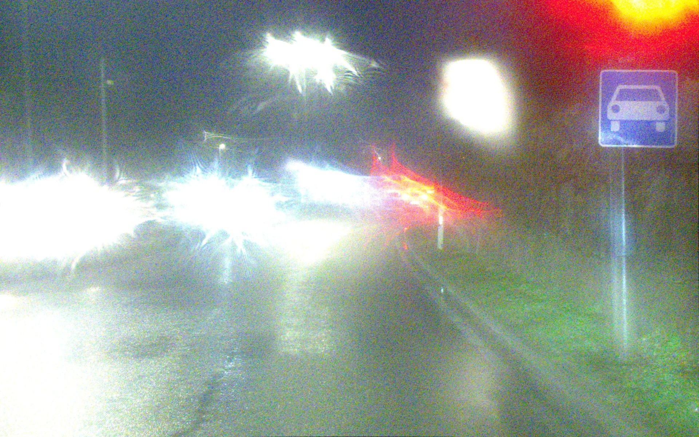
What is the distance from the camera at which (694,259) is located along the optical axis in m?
9.64

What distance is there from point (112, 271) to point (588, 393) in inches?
608

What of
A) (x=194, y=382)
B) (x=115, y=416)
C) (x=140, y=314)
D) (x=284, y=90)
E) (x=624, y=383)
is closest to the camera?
(x=115, y=416)

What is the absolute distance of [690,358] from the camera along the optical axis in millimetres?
9396

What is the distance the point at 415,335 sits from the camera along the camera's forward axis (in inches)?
527

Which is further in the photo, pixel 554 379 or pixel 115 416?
pixel 554 379

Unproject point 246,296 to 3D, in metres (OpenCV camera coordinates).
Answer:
(-1.45, 1.18, 17.94)

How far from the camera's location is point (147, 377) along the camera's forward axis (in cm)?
1018

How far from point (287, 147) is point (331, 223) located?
16.2ft

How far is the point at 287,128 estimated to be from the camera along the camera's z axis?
7050 cm

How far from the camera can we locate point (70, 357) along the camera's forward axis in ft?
37.1

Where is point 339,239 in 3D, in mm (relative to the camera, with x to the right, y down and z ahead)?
(-427, 1414, 70723)

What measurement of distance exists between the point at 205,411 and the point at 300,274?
203ft

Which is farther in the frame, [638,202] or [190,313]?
[190,313]

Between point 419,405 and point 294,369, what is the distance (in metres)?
2.14

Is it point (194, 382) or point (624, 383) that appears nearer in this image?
point (624, 383)

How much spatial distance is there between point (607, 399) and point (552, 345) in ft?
7.71

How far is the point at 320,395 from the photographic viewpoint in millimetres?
9491

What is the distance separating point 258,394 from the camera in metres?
9.17

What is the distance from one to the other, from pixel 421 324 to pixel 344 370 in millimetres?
3938

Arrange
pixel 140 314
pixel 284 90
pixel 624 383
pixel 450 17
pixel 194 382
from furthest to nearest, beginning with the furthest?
pixel 284 90, pixel 450 17, pixel 140 314, pixel 194 382, pixel 624 383

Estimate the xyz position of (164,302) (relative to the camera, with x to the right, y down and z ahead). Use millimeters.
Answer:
(-2476, 1179, 16849)

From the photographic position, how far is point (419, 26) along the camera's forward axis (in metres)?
24.3
